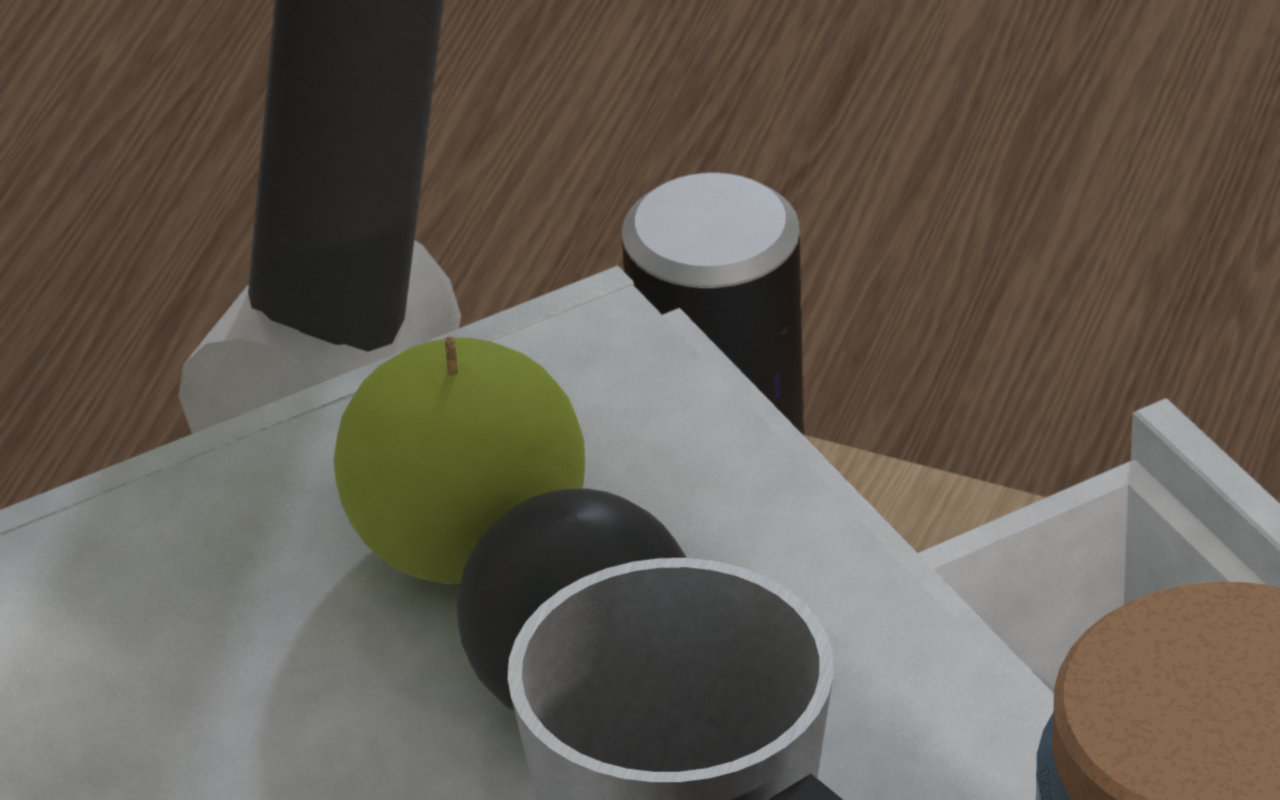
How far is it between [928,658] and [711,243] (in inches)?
11.42

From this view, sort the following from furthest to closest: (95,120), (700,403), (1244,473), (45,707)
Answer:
(95,120)
(1244,473)
(700,403)
(45,707)

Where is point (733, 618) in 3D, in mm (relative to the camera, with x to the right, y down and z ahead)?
(21, 48, 1064)

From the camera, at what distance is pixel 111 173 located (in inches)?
107.76

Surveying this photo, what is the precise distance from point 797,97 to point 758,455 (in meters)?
1.56

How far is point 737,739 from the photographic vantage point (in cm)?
108.1

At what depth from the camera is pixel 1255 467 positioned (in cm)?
250.6

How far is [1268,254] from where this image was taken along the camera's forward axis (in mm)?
2641

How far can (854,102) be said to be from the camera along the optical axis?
276.2 centimetres

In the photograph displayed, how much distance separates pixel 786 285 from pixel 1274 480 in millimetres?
1108

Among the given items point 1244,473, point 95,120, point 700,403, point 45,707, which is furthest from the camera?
point 95,120

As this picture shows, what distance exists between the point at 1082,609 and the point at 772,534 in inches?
10.02

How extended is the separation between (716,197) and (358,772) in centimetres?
35.0

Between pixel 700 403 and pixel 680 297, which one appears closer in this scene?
pixel 700 403

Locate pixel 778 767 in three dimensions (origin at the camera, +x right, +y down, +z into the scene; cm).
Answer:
(2.9, 7.8, 101.9)

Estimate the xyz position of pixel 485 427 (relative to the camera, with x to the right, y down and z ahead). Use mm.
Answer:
(-37, 7, 1150)

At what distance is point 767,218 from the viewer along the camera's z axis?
56.35 inches

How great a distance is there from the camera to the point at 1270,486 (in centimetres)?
249.4

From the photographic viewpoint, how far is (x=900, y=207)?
2686mm

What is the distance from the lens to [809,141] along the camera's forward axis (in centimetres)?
273.5

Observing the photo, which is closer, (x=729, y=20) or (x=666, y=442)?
(x=666, y=442)

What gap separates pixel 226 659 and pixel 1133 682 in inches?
11.77

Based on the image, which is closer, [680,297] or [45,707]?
[45,707]
